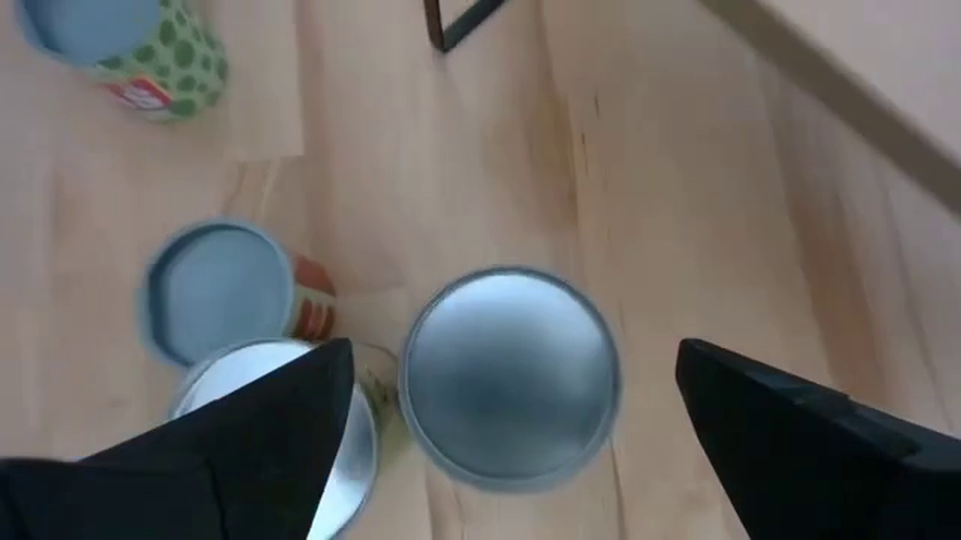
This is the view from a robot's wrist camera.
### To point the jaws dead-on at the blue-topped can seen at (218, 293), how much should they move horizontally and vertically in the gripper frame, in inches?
4.7 inches left, 0.9 inches down

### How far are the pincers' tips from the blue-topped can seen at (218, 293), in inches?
approx. 6.0 inches

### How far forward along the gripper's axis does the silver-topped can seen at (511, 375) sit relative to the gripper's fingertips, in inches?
approx. 1.2 inches

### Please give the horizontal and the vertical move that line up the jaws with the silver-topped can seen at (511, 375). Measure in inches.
0.0 inches left, 1.0 inches down

